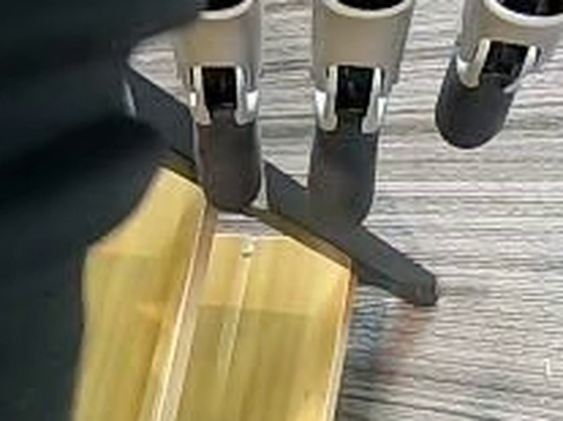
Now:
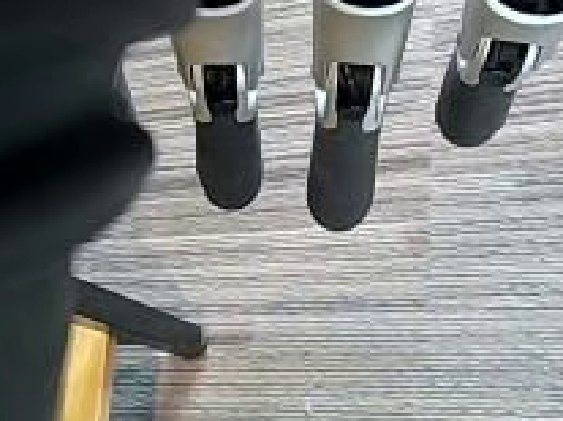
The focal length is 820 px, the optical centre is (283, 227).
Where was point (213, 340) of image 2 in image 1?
[446, 292]
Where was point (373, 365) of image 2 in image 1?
out of view
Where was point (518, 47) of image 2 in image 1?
on the gripper
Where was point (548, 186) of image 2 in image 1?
out of view
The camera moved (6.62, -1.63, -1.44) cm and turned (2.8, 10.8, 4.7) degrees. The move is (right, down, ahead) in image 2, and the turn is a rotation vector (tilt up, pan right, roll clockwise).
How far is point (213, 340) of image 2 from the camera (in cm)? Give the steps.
In image 1: (446, 292)
Lens distortion: small
With the camera's turn undone = (446, 292) rotated by (-2.8, -10.8, -4.7) degrees = (296, 324)
Shift in x = 296 - 213 = 83 px
Pixels from centre = 296 - 283 = 13 px
Depth = (focal length × move right - pixels from centre × move ahead) / shift = (820 × 6.62 - 13 × (-1.44)) / 83 = (5428.4 - (-18.72)) / 83 = 5447.12 / 83 = 65.6 cm
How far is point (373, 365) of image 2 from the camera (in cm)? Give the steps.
In image 1: out of view, so can't triangulate
Depth ≈ 60.9 cm
